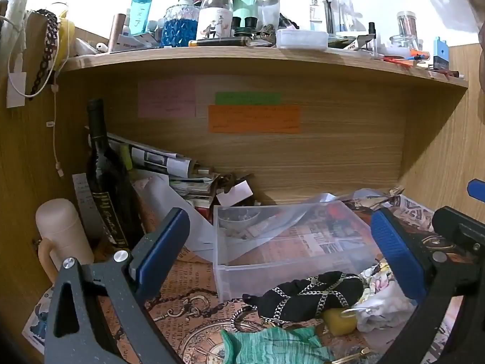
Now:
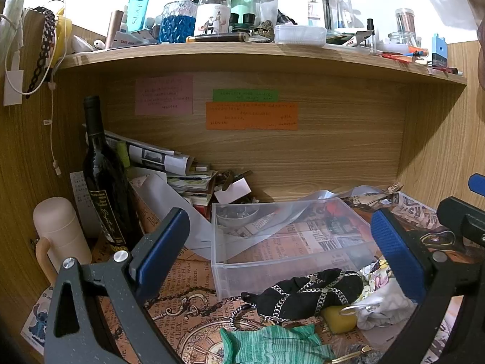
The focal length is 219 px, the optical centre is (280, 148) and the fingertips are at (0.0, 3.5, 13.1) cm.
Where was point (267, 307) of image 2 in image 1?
[268, 309]
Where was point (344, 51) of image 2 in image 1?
[346, 55]
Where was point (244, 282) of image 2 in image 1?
[246, 285]
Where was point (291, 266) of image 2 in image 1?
[292, 268]
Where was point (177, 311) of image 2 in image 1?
[178, 312]
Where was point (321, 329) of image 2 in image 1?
[321, 331]
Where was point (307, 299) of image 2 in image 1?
[307, 301]
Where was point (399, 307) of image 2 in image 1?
[399, 310]
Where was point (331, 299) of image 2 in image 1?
[331, 302]
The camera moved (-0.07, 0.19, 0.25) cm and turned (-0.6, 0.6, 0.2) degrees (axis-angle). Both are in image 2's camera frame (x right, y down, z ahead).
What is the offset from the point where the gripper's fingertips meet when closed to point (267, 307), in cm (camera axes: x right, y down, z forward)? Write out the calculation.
Same point in image 1: (268, 309)
Lens distortion: too large to triangulate
Depth ≈ 21.2 cm
Right of the camera ≈ -1.6 cm
Down from the camera ≈ 19.1 cm
Offset = (right, down, depth) − fingertips = (-1.6, 19.1, 21.2) − (0.0, 3.5, 13.1) = (-1.6, 15.6, 8.1) cm
Between the fingers? no
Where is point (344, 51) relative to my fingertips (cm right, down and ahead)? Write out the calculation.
Same point in image 1: (346, 55)
Lens distortion: too large to triangulate
Depth ≈ 26.6 cm
Right of the camera ≈ 8.6 cm
Down from the camera ≈ -13.1 cm
Offset = (right, down, depth) − fingertips = (8.6, -13.1, 26.6) − (0.0, 3.5, 13.1) = (8.6, -16.6, 13.5) cm
Between the fingers? no
